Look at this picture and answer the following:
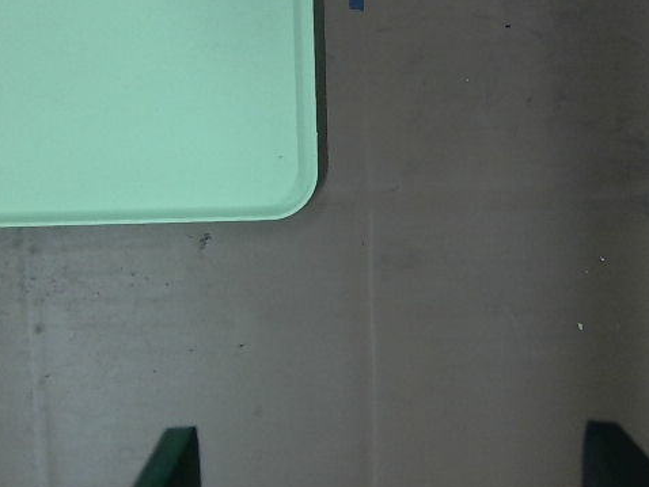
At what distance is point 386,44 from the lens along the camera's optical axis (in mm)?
446

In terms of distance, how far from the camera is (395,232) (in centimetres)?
46.0

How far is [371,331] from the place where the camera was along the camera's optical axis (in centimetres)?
46.8

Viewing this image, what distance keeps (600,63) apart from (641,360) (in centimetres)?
22.2

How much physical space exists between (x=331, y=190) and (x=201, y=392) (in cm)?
17.8

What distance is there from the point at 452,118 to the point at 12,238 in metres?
0.330

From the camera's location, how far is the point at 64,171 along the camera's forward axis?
0.455 m

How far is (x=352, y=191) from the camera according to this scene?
0.457 m

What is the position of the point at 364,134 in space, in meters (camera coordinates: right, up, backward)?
(0.029, 0.079, -0.453)

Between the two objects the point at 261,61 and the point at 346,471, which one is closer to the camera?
the point at 261,61

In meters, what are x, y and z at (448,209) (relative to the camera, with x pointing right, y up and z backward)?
(0.091, 0.025, -0.458)

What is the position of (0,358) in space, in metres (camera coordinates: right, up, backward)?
(-0.237, -0.084, -0.471)

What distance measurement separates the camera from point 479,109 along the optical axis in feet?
1.477

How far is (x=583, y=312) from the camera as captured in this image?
1.525 ft

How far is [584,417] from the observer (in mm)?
473

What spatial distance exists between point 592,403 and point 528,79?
9.67 inches

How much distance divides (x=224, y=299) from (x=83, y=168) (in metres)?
0.138

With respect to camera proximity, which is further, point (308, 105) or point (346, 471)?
point (346, 471)

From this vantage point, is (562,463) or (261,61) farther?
(562,463)

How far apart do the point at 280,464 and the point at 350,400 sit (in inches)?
2.81

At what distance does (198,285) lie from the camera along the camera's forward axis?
1.526ft
